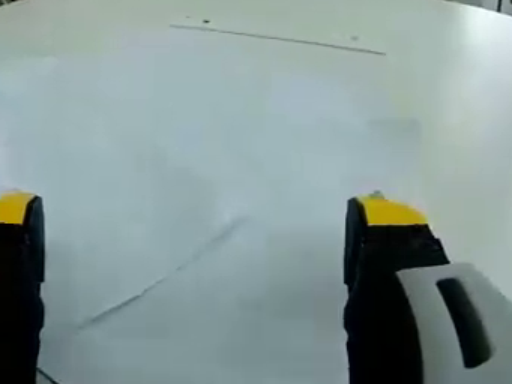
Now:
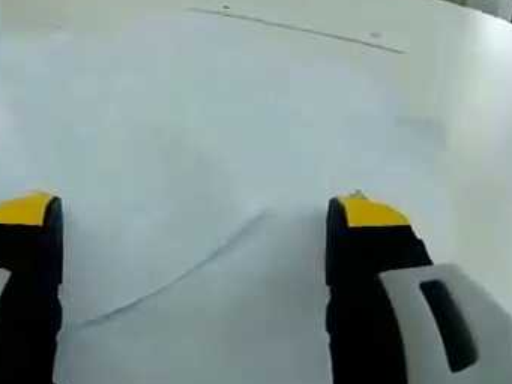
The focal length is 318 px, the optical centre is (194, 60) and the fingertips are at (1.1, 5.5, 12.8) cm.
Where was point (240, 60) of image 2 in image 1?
[219, 75]
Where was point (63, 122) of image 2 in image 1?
[52, 144]
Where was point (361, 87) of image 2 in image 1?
[339, 93]
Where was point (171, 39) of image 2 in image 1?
[152, 58]
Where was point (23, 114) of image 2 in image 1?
[14, 139]
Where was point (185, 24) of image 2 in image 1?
[166, 42]
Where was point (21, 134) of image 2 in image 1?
[13, 157]
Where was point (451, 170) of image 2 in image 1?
[440, 164]
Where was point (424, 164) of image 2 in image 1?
[408, 162]
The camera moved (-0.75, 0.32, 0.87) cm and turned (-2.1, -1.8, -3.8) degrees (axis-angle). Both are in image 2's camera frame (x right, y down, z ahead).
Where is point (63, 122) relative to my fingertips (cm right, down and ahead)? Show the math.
Match in image 1: (52, 144)
Lens distortion: too large to triangulate
Depth ≈ 18.0 cm
Right of the camera ≈ -8.0 cm
Down from the camera ≈ 3.8 cm
From the fingertips = (right, down, depth) - fingertips = (-8.0, 3.8, 18.0) - (1.1, 5.5, 12.8) = (-9.1, -1.7, 5.2) cm
Between the fingers? no
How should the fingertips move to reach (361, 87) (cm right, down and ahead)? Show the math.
Match in image 1: (339, 93)
Lens distortion: too large to triangulate
Depth ≈ 23.2 cm
Right of the camera ≈ 13.6 cm
Down from the camera ≈ 2.3 cm
From the fingertips = (right, down, depth) - fingertips = (13.6, 2.3, 23.2) - (1.1, 5.5, 12.8) = (12.5, -3.2, 10.4) cm
Between the fingers? no
